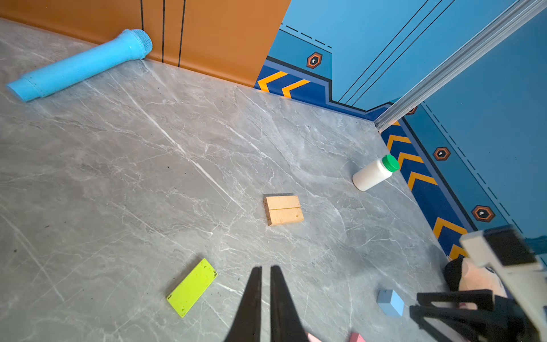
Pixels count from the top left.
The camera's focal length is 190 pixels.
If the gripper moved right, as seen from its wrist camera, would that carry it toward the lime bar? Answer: no
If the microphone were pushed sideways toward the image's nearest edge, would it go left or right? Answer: left
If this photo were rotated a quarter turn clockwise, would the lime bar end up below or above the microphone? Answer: below
